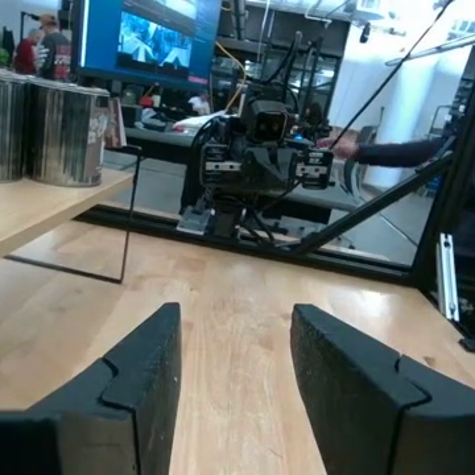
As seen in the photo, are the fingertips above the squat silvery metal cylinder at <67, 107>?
no
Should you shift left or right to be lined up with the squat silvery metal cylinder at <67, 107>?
left
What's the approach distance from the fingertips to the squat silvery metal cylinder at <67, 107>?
30.4 cm
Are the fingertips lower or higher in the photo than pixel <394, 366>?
higher
